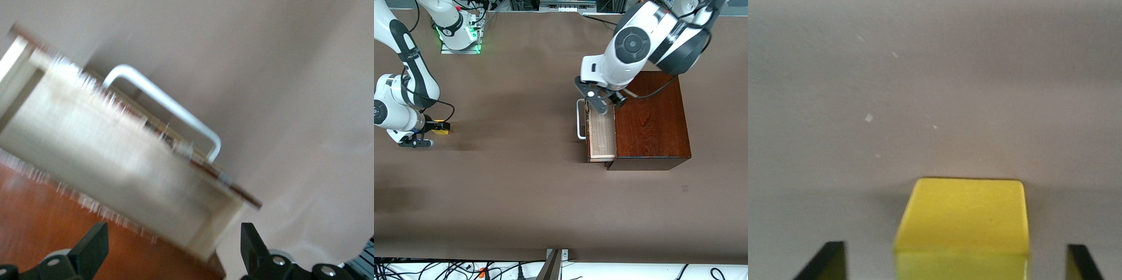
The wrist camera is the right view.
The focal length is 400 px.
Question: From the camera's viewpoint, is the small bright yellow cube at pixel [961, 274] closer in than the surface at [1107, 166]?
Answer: yes

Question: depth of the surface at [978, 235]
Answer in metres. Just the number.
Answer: 0.147

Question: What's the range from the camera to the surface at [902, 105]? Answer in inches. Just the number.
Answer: 6.8

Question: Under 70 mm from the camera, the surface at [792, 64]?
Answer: no

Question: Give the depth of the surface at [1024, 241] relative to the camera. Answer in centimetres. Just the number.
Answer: 14.2

